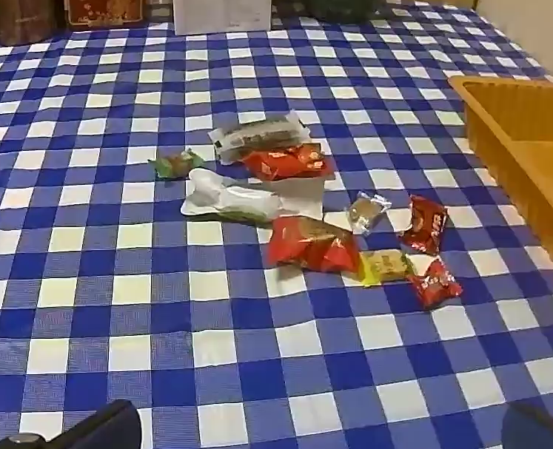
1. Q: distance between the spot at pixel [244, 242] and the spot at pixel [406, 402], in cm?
~17.3 centimetres
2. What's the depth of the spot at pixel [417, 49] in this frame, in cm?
~72.7 centimetres
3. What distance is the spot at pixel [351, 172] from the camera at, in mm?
~496 millimetres
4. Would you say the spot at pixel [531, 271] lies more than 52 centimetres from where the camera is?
No
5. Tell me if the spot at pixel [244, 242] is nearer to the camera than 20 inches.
Yes
